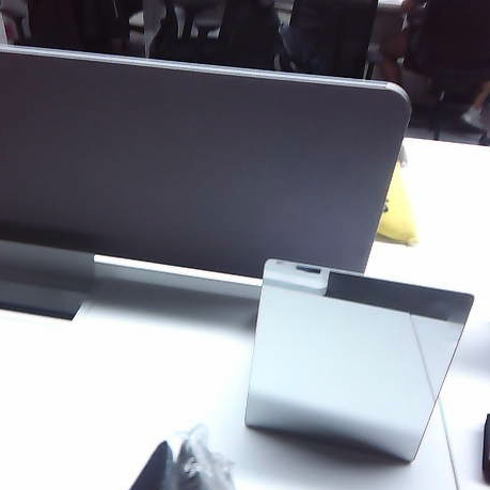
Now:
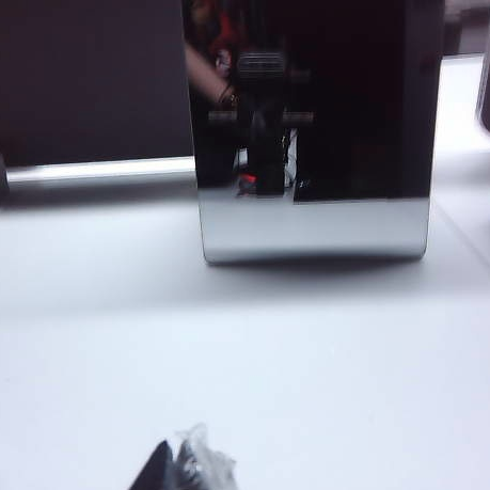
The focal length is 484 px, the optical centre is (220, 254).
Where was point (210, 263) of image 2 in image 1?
[249, 425]
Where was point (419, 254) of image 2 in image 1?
[409, 459]
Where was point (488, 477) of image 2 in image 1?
out of view
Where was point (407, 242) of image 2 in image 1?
[401, 451]
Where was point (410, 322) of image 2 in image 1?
out of view
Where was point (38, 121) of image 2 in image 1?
[133, 226]
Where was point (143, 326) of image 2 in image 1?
hidden
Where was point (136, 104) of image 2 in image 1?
[214, 232]
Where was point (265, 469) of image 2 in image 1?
out of view
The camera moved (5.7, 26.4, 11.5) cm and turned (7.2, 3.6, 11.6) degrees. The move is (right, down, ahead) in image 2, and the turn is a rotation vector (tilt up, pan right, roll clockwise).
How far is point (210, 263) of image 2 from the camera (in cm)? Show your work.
Match in image 1: (249, 425)
Lens distortion: small
Corrected for the turn = (249, 425) rotated by (-7.2, -3.6, -11.6) degrees = (261, 489)
Shift in y = 489 - 263 = 226 px
Pixels from centre = 489 - 254 = 235 px
Depth = (focal length * move down - pixels from centre * move ahead) / shift = (484 * 26.4 - 235 * 11.5) / 226 = (12777.6 - 2702.5) / 226 = 10075.1 / 226 = 44.6 cm
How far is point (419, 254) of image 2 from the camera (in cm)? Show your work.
Match in image 1: (409, 459)
Lens distortion: small
Corrected for the turn = (409, 459) rotated by (-7.2, -3.6, -11.6) degrees = (429, 486)
Shift in y = 486 - 254 = 232 px
Pixels from centre = 486 - 254 = 232 px
Depth = (focal length * move down - pixels from centre * move ahead) / shift = (484 * 26.4 - 232 * 11.5) / 232 = (12777.6 - 2668) / 232 = 10109.6 / 232 = 43.6 cm
